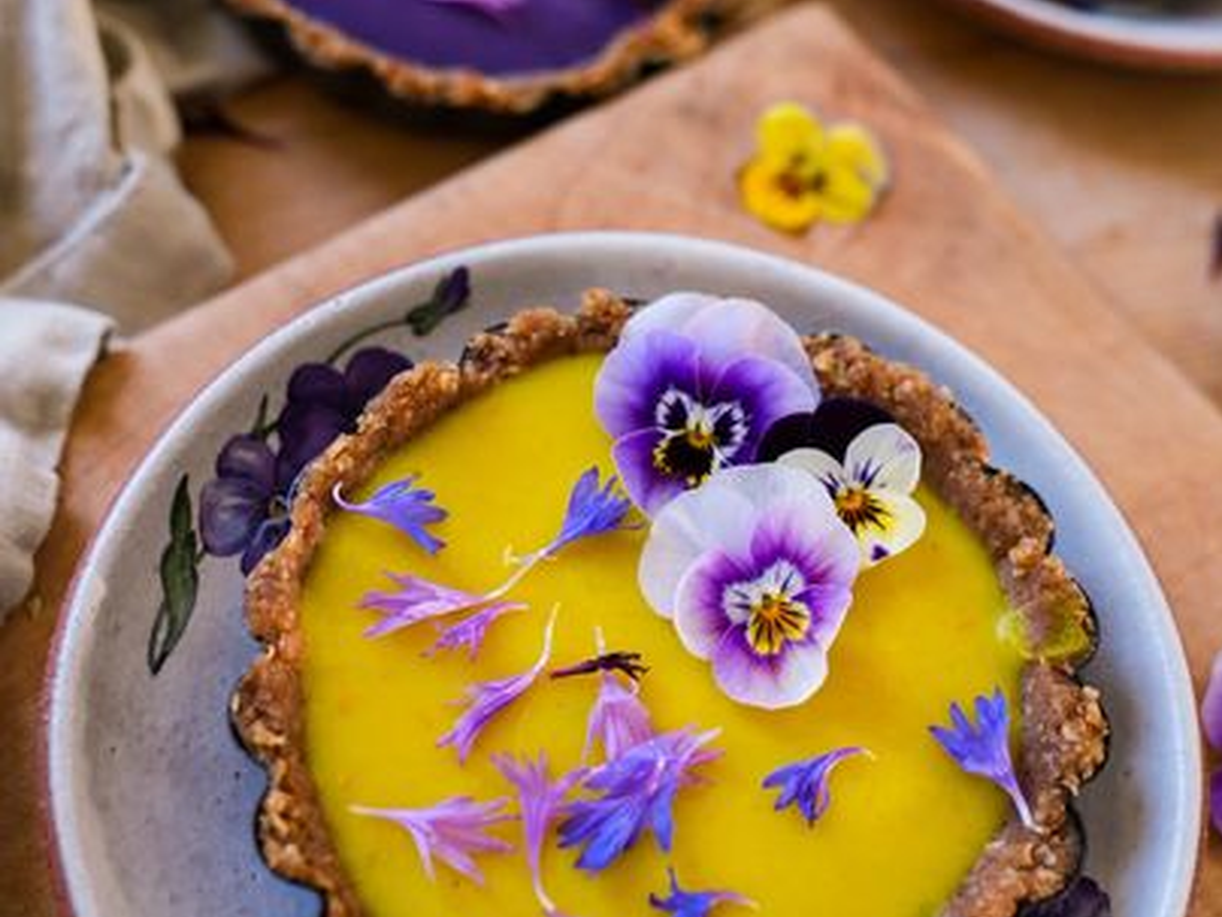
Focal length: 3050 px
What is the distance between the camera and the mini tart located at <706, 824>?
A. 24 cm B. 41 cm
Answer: B
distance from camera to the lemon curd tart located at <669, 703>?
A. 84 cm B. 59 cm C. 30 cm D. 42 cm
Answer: D
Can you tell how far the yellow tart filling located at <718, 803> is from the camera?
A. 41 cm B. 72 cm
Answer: A
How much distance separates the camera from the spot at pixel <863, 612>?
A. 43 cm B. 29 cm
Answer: A
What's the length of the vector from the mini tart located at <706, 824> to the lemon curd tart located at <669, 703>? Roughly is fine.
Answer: 2 cm.
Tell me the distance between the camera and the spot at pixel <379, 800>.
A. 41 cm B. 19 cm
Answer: A
